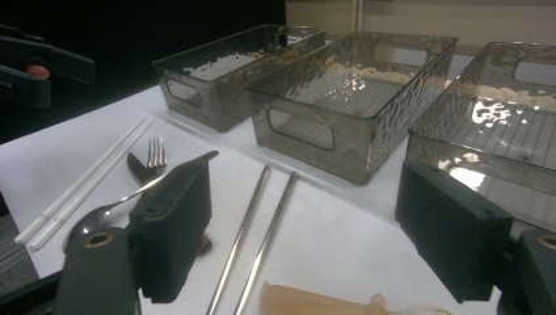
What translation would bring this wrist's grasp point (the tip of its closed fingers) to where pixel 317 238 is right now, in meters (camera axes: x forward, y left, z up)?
(0.127, -0.025, -0.061)

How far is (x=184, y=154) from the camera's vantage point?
14.30 inches

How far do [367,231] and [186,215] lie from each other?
0.19m

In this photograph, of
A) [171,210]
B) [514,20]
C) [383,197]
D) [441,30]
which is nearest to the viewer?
[171,210]

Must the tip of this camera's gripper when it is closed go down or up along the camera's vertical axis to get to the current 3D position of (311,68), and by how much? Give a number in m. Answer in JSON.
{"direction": "up", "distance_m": 0.133}

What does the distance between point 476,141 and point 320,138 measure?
0.574 ft

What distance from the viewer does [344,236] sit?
237 mm

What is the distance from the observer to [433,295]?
0.19 metres

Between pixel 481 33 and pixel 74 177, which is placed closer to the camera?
pixel 74 177

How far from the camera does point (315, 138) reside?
342mm

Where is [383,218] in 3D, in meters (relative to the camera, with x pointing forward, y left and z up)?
(0.248, -0.092, -0.053)

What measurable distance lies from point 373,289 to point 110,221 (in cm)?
24.8

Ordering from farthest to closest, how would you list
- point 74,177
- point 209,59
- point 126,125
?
1. point 209,59
2. point 126,125
3. point 74,177

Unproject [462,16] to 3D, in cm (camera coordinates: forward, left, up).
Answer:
(138.3, -90.3, 69.2)

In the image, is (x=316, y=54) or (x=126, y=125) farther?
(x=126, y=125)

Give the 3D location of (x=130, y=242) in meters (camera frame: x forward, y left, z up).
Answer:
(0.067, 0.035, -0.020)

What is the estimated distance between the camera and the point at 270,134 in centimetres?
33.2

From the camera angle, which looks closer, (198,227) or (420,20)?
(198,227)

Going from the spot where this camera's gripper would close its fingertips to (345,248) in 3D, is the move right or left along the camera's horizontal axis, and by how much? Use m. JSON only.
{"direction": "right", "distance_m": 0.045}

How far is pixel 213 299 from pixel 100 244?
0.16 metres

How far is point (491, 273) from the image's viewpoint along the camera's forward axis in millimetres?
60

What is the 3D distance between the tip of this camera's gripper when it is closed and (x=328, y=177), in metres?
0.19

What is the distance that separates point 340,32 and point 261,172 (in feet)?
5.93

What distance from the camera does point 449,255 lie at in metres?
0.07

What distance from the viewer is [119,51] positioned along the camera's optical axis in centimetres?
99.4

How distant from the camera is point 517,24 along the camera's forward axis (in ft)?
4.14

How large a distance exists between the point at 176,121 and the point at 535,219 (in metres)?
0.43
